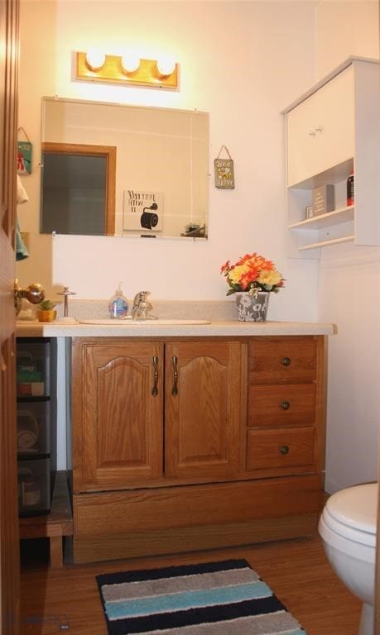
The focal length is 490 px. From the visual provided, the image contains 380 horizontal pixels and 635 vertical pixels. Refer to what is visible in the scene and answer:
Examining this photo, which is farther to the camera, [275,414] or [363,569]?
[275,414]

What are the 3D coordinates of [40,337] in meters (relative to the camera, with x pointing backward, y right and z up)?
(-1.72, -0.52, -0.07)

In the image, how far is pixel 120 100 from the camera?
2.28 meters

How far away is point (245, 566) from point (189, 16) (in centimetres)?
239

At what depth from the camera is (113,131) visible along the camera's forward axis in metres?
2.27

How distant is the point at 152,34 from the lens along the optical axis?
7.57 feet

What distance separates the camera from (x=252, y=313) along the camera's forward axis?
7.27 feet

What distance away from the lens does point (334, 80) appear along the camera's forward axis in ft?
6.59

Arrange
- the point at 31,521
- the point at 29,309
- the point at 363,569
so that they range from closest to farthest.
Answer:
the point at 363,569
the point at 31,521
the point at 29,309

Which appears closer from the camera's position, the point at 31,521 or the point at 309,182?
the point at 31,521

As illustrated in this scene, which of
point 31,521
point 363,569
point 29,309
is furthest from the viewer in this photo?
point 29,309

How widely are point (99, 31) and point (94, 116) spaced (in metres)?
0.39

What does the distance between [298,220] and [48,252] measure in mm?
1214

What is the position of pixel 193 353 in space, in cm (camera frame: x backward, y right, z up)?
(-177, 1, -13)

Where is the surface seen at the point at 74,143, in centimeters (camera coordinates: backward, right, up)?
(-222, -52, 79)

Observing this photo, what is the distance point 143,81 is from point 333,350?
5.07 feet

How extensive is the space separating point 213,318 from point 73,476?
1009 millimetres

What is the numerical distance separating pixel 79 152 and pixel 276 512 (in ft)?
5.69

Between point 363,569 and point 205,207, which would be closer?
point 363,569

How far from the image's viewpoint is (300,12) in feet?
8.14

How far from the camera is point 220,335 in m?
1.80

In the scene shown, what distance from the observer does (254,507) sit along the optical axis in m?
1.84

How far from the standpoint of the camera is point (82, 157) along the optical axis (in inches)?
87.6
